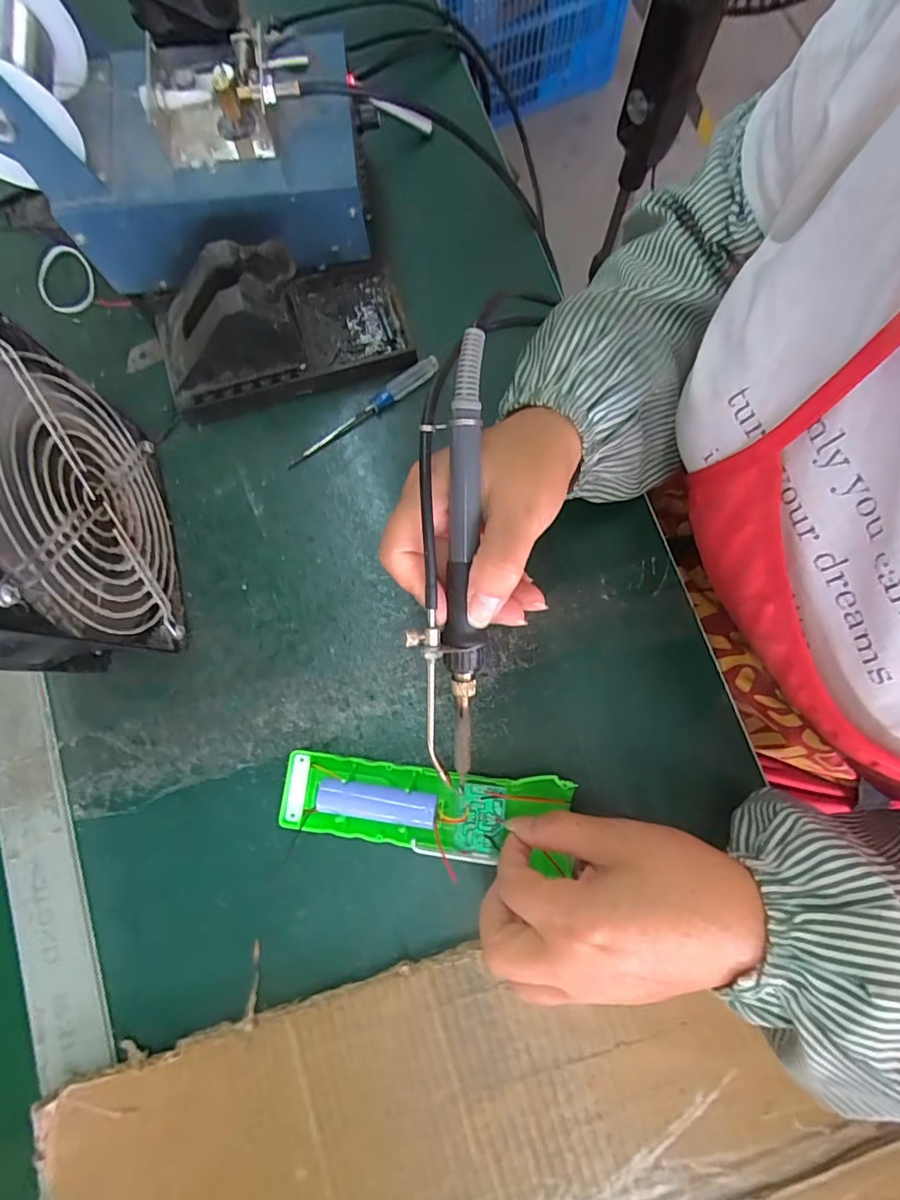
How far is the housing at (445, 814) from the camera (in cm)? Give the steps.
Opposite edges: (285, 777), (570, 807)
Actual span across the line of sight ≈ 15.7 cm
Span in the image = √((570 − 285)² + (807 − 777)²) = 287 px
Focal length ≈ 520 px
Distance = focal length × actual span / span in the image = 520 × 15.7 / 287 = 28.4 cm
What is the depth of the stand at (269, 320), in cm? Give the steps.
Opposite edges: (160, 345), (392, 286)
Actual span across the line of sight ≈ 15.0 cm
Span in the image = √((392 − 160)² + (345 − 286)²) = 239 px
Distance = focal length × actual span / span in the image = 520 × 15.0 / 239 = 32.6 cm
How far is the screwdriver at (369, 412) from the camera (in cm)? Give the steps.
Opposite edges: (289, 467), (438, 361)
Actual span across the line of sight ≈ 12.1 cm
Span in the image = √((438 − 289)² + (467 − 361)²) = 183 px
Distance = focal length × actual span / span in the image = 520 × 12.1 / 183 = 34.4 cm
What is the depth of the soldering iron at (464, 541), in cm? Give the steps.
Opposite edges: (466, 330), (464, 787)
Actual span across the line of sight ≈ 20.8 cm
Span in the image = √((466 − 464)² + (787 − 330)²) = 457 px
Distance = focal length × actual span / span in the image = 520 × 20.8 / 457 = 23.7 cm
